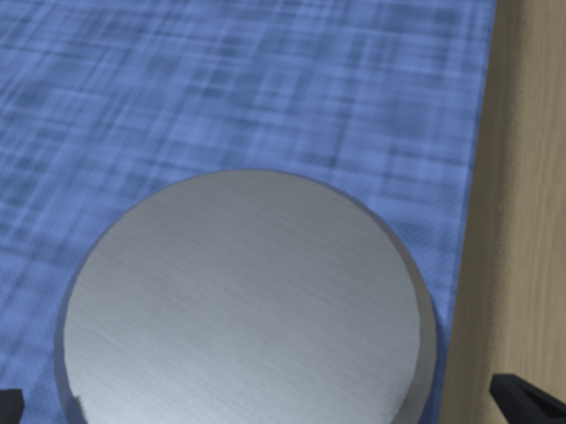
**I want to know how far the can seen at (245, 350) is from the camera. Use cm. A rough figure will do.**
11 cm

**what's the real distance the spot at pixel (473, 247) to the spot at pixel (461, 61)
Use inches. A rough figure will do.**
31 in

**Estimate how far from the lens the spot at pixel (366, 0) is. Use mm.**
231 mm

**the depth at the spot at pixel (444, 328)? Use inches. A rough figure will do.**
6 in

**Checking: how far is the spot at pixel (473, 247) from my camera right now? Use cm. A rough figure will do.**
94 cm

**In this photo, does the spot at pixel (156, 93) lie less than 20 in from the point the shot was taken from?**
yes

